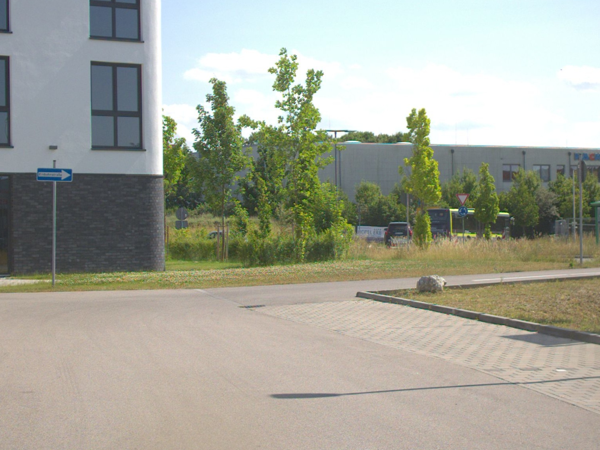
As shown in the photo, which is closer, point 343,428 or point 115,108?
point 343,428

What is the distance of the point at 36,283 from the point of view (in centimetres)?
3299

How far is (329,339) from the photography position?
18391 millimetres

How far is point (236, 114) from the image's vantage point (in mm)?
49688

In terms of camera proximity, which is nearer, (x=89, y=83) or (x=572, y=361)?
(x=572, y=361)

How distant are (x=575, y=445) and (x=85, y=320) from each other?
43.0 feet

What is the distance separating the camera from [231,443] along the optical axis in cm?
930

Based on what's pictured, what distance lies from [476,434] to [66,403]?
11.6 ft

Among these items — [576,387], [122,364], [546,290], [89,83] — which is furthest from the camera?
[89,83]

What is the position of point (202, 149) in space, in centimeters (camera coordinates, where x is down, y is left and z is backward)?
(-276, 360, -4992)

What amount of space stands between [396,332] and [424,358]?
3834 mm

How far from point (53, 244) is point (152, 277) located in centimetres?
590

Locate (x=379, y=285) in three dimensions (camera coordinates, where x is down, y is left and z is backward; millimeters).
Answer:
(1348, -1782, -30411)

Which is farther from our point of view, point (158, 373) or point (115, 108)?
point (115, 108)

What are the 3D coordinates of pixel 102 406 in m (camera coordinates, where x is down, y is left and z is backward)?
(1.49, 1.63, -11.21)

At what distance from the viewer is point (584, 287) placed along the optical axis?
2754 cm

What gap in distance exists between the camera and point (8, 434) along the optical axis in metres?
9.63

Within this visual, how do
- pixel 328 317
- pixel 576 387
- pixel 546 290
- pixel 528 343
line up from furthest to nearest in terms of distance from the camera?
pixel 546 290, pixel 328 317, pixel 528 343, pixel 576 387

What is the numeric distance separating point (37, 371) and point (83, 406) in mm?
2842

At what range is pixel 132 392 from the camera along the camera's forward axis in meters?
12.2

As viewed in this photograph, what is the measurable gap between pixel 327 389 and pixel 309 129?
102ft

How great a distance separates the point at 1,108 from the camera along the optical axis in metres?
37.7

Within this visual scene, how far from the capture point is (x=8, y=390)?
477 inches
